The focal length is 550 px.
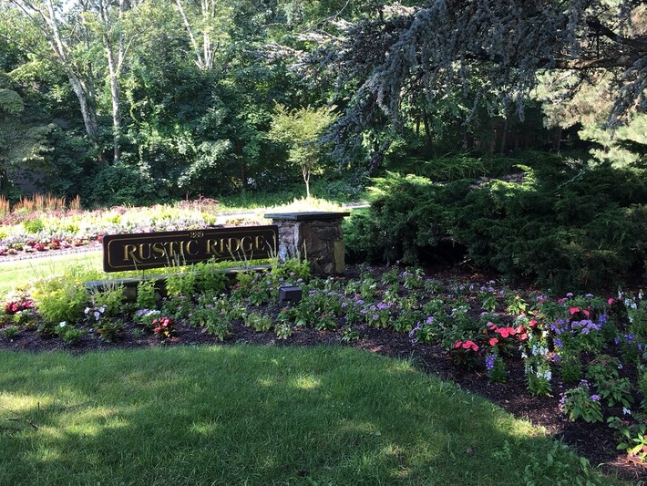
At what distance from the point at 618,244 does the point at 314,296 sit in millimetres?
2598

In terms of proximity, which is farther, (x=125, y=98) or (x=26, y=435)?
(x=125, y=98)

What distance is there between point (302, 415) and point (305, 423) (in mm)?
93

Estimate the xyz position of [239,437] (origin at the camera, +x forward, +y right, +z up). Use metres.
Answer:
(2.72, -0.42, -0.95)

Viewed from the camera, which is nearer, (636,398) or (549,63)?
(636,398)

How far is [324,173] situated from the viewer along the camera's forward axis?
859 inches

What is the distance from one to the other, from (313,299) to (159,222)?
848cm

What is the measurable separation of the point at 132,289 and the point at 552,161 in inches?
188

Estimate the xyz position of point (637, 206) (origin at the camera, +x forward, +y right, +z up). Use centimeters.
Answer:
(509, 283, 33)

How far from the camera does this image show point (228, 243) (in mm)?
6356

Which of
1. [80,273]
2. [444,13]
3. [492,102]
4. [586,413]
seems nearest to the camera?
[586,413]

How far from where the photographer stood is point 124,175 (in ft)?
68.5

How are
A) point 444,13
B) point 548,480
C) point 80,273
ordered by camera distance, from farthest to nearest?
point 80,273
point 444,13
point 548,480

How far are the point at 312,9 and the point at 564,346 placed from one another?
1998cm

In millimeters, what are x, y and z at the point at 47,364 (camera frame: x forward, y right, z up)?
(3931, -1988, -873)

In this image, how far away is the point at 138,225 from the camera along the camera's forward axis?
40.2ft

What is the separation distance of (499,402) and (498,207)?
2955mm

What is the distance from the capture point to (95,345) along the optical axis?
4524 millimetres

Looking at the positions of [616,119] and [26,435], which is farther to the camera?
[616,119]

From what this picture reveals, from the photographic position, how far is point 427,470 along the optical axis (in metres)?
2.44

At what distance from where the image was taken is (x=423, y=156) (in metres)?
21.9

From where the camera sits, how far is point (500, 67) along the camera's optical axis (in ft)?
12.7

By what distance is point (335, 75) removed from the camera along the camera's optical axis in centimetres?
418
